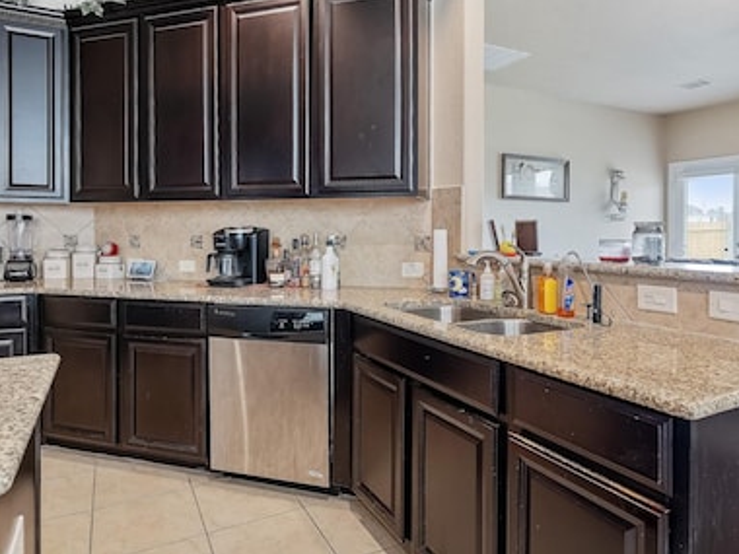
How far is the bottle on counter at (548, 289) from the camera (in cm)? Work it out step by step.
Edges: (547, 263), (547, 315)
True size ≈ 20.2 cm
Apparent size = 315 − 263 = 52 px
Focal length ≈ 530 px
Distance = focal length × true size / apparent size = 530 × 20.2 / 52 = 205.9 cm
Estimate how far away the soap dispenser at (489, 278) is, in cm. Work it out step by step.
Edges: (488, 260), (488, 301)
True size ≈ 17.9 cm
Apparent size = 301 − 260 = 41 px
Distance = focal length × true size / apparent size = 530 × 17.9 / 41 = 231.4 cm
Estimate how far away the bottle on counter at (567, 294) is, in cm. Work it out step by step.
Edges: (568, 276), (566, 317)
True size ≈ 15.6 cm
Apparent size = √((568 − 566)² + (317 − 276)²) = 41 px
Distance = focal length × true size / apparent size = 530 × 15.6 / 41 = 201.7 cm
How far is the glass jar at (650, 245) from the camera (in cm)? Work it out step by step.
Edges: (648, 221), (648, 263)
True size ≈ 16.3 cm
Apparent size = 263 − 221 = 42 px
Distance = focal length × true size / apparent size = 530 × 16.3 / 42 = 205.7 cm
